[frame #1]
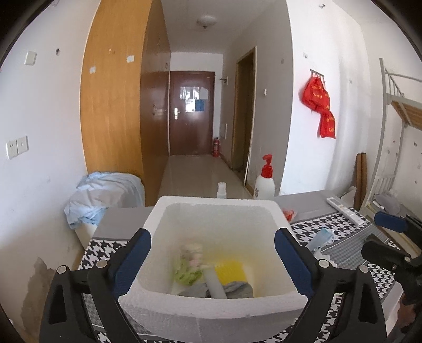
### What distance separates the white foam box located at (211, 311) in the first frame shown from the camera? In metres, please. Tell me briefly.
Roughly 0.09 meters from the viewpoint.

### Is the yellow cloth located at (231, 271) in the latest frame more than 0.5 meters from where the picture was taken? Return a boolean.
False

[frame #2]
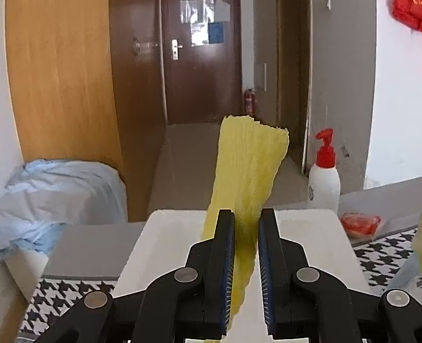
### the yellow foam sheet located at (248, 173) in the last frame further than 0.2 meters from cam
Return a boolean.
False

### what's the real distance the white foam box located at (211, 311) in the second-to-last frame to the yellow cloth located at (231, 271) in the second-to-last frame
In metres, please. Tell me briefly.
Close to 0.19 meters.

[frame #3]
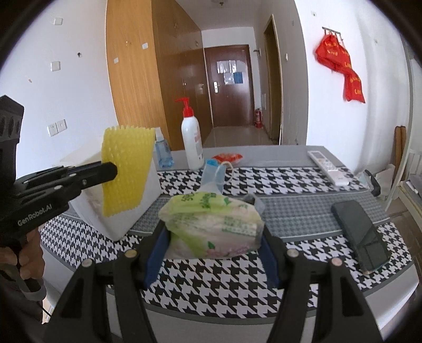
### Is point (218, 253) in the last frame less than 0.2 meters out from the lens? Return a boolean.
True

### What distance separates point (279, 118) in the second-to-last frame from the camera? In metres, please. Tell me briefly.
Depth: 2.88 meters.

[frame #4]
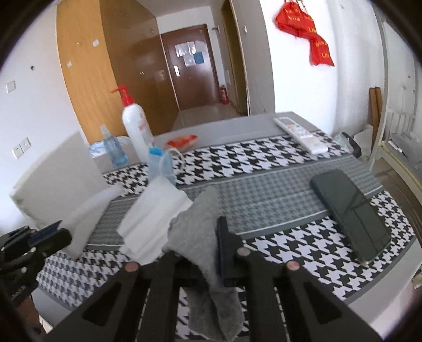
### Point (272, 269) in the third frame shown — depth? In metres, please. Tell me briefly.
Roughly 0.07 meters from the viewpoint.

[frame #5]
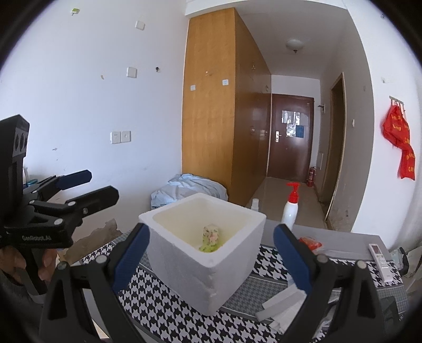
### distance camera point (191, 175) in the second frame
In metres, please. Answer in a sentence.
Point (191, 175) in the second frame sits about 2.50 meters away.

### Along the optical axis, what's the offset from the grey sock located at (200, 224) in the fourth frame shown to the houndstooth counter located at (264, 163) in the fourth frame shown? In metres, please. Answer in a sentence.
The houndstooth counter located at (264, 163) in the fourth frame shown is 0.20 meters farther back.

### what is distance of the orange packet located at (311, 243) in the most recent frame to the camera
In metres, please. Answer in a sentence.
Its depth is about 0.39 meters.

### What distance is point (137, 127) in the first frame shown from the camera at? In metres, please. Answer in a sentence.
That's 1.15 meters.

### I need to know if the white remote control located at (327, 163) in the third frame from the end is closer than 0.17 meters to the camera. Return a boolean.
False

